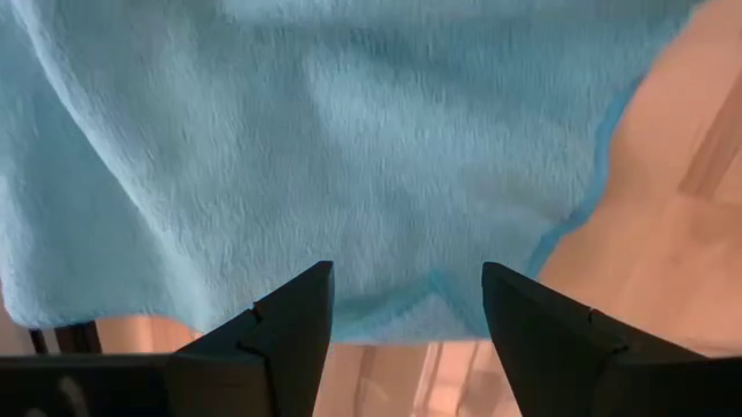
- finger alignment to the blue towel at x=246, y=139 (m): 0.051 to the left, 0.036 up
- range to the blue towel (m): 0.120
